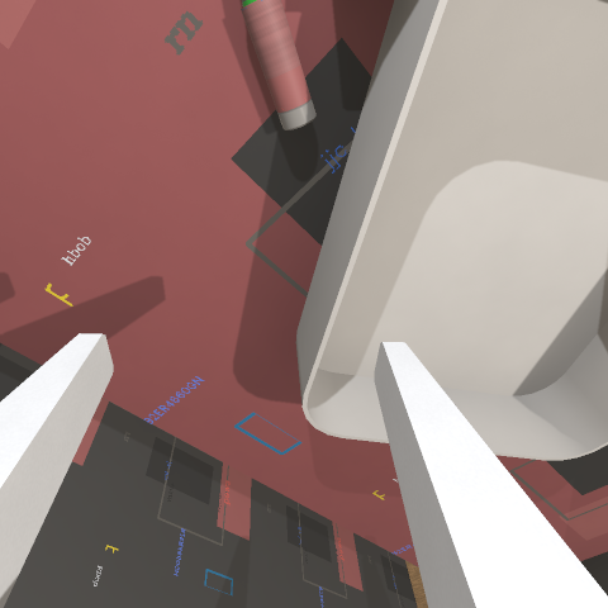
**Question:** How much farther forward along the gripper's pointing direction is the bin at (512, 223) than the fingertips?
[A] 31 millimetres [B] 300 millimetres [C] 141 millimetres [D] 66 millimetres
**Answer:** C

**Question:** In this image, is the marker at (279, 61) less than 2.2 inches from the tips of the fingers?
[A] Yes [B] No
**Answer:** B

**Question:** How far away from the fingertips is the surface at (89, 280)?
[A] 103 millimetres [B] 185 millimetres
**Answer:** B

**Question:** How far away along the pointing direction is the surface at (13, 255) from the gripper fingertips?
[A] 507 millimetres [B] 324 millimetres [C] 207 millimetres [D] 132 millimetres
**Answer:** D

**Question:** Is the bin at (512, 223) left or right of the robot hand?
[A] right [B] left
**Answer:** A

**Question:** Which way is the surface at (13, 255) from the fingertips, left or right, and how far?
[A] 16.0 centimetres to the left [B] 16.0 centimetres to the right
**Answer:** A

